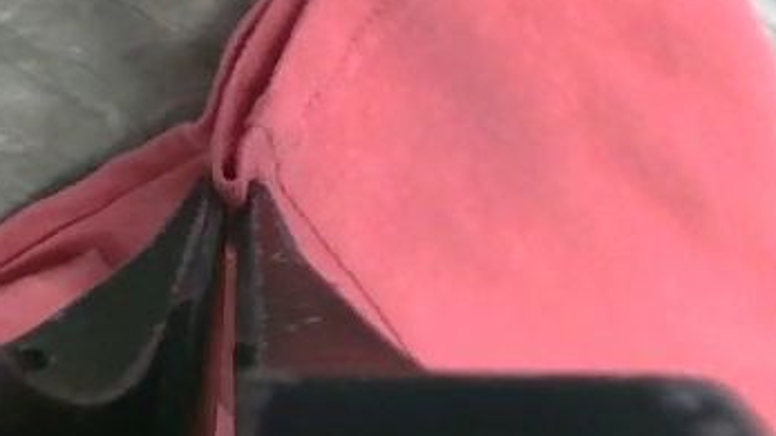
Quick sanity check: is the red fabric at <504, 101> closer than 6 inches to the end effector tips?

yes

